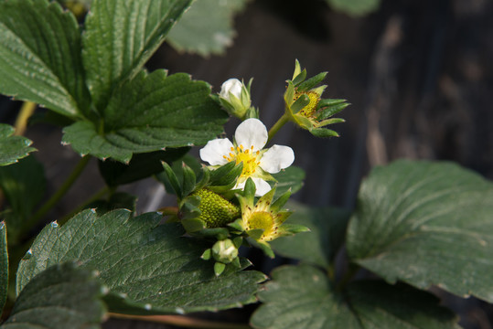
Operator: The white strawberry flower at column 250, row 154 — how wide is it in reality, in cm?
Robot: 2.6 centimeters
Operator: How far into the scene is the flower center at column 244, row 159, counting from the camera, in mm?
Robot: 213 millimeters
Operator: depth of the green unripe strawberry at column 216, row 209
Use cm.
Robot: 19.8 centimeters
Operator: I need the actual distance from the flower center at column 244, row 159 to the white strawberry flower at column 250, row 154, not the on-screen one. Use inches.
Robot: 0.1 inches
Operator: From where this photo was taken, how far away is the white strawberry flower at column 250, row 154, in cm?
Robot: 21.4 centimeters
